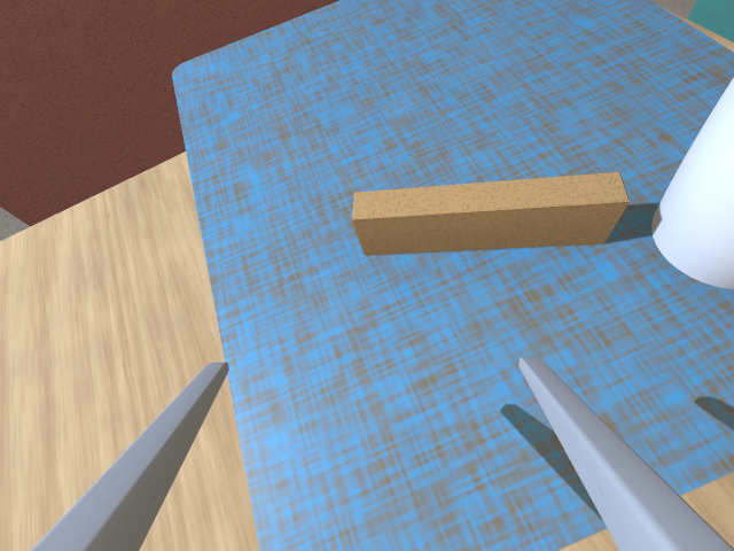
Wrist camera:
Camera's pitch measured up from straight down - 31°
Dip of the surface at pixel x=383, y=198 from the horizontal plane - 0°
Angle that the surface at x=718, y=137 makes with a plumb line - 2°
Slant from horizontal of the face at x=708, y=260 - 85°
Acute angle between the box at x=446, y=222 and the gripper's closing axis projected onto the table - 3°
